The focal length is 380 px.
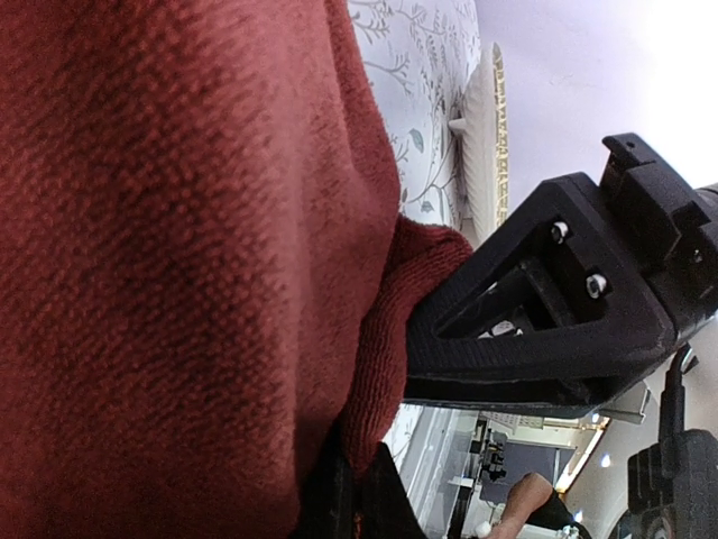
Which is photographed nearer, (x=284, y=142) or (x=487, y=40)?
(x=284, y=142)

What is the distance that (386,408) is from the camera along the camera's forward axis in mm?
88

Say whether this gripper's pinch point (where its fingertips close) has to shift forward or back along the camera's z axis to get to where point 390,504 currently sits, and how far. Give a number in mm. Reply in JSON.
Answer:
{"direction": "back", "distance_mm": 29}

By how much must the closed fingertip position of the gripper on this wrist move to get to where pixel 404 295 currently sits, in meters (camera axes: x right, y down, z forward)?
(0.013, -0.043, 0.011)

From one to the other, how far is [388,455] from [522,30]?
0.598 metres

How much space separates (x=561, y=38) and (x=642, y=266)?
0.540 metres

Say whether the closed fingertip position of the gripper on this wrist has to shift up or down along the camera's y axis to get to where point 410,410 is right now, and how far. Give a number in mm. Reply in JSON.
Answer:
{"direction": "down", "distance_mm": 31}

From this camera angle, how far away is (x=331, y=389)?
0.276 feet

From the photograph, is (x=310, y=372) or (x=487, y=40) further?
(x=487, y=40)

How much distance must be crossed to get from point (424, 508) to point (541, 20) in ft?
2.075

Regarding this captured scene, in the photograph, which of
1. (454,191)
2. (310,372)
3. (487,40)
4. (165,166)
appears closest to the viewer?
(165,166)

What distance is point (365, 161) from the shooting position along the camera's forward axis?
0.092 metres

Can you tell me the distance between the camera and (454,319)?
111 millimetres

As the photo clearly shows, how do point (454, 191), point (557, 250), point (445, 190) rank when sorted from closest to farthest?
point (557, 250), point (445, 190), point (454, 191)

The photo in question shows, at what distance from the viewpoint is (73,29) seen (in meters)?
0.030

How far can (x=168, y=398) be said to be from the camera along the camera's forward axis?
49 millimetres

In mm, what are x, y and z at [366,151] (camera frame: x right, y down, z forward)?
(3, -28, 92)

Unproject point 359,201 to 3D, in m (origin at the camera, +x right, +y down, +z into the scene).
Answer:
(0.001, -0.014, 0.085)

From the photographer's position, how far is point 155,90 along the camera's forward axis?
3.7cm

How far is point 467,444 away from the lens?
611 mm

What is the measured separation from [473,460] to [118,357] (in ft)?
2.877

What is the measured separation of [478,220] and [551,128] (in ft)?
1.324

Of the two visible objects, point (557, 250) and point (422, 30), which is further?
point (422, 30)

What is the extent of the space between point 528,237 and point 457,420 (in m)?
0.336

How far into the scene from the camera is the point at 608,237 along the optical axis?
0.096 meters

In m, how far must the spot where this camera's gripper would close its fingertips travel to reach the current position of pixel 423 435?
0.184

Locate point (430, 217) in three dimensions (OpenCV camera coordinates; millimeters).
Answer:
(42, -26, 210)
